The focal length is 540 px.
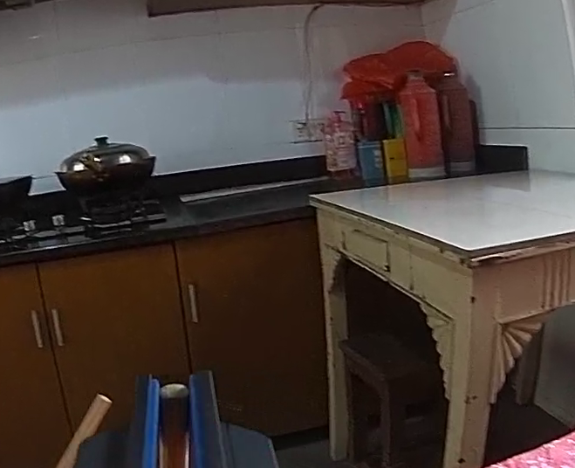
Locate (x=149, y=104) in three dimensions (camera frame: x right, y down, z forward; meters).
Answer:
(-0.485, -0.473, 1.857)

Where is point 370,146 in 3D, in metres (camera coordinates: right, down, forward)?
(0.308, -0.316, 1.926)

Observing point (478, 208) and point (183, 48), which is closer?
point (478, 208)

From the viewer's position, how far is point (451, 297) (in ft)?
2.571

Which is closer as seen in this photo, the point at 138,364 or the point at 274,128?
the point at 138,364

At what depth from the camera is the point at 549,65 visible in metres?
1.471

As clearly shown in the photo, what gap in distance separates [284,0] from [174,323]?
1.232 meters

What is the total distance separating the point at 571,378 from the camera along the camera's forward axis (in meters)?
1.548

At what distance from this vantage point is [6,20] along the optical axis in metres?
1.659

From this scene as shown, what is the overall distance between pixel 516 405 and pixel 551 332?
0.281 meters

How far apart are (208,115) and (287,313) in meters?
0.823

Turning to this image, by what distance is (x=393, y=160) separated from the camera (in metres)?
1.893

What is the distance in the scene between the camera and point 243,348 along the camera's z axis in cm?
149.6

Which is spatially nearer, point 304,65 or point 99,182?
point 99,182

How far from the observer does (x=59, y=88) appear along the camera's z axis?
5.754ft

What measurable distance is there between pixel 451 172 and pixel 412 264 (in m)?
1.025

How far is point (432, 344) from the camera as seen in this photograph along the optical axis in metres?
1.256
